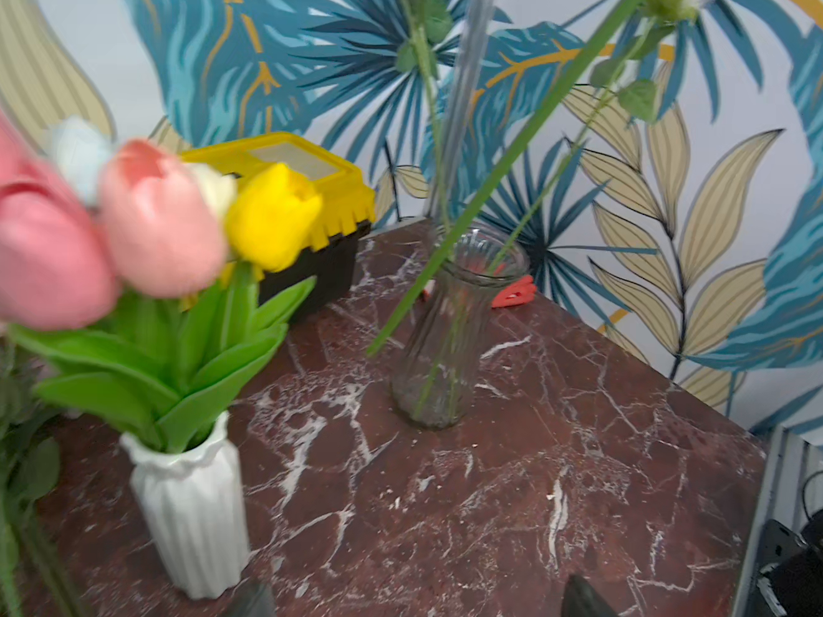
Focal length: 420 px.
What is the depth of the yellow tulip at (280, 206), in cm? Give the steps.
Real span ≈ 4.3 cm
Endpoints: (246, 260), (301, 175)
Span in pixels = √((301 − 246)² + (260 − 175)²) = 101 px
Distance = focal length × real span / span in pixels = 420 × 4.3 / 101 = 17.9 cm
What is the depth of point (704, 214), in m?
0.633
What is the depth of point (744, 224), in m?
0.606
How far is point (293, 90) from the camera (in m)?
0.584
